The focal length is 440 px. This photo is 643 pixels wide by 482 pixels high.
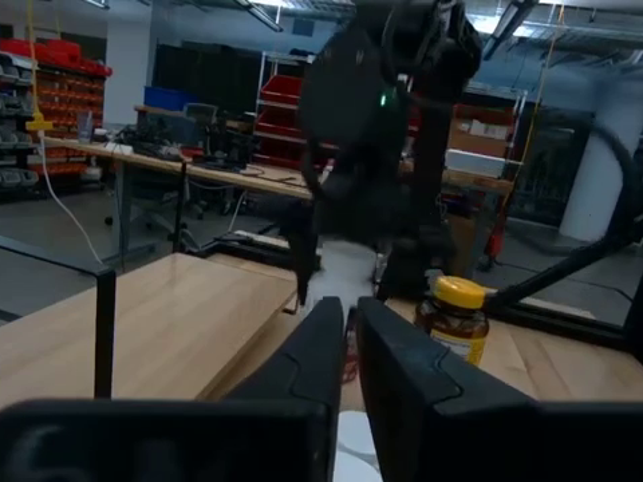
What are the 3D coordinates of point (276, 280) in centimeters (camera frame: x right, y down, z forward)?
(-6.3, 5.5, 60.7)

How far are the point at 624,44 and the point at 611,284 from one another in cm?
224.2

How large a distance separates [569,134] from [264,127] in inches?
120.07

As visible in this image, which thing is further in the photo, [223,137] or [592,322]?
[223,137]

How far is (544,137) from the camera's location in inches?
171.07

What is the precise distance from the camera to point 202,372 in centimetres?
36.5

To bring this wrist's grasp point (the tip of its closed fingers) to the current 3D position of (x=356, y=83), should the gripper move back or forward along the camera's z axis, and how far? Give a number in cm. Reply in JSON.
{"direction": "forward", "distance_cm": 18.0}

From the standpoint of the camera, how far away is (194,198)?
143.52 inches

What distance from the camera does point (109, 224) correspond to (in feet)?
11.712

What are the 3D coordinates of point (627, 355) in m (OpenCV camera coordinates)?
(0.487, 0.182, 0.689)

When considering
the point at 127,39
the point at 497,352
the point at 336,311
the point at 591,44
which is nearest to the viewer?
the point at 336,311

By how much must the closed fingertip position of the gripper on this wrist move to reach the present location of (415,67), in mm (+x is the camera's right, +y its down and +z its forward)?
(64, -154, 226)

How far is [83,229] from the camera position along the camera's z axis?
3.314 metres

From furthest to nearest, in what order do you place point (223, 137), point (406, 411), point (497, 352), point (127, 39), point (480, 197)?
point (127, 39) > point (223, 137) > point (480, 197) > point (497, 352) > point (406, 411)

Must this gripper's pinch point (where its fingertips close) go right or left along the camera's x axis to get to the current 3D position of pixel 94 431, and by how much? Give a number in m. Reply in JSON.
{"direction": "left", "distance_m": 0.026}

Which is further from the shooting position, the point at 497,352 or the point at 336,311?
the point at 497,352

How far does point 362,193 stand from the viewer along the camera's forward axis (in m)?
0.333

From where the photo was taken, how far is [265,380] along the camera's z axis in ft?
0.209

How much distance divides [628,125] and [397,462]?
17.738 ft

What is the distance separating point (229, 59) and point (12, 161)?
7.200ft

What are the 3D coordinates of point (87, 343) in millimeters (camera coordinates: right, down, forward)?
(-204, 90, 373)

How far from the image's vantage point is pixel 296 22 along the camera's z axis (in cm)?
456.5

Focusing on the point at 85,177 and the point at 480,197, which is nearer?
the point at 480,197

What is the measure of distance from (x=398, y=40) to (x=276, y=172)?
2720mm

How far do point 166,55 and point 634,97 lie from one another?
4.657 m

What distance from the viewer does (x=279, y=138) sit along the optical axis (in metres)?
3.518

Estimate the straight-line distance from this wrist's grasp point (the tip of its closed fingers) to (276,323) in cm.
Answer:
48.3
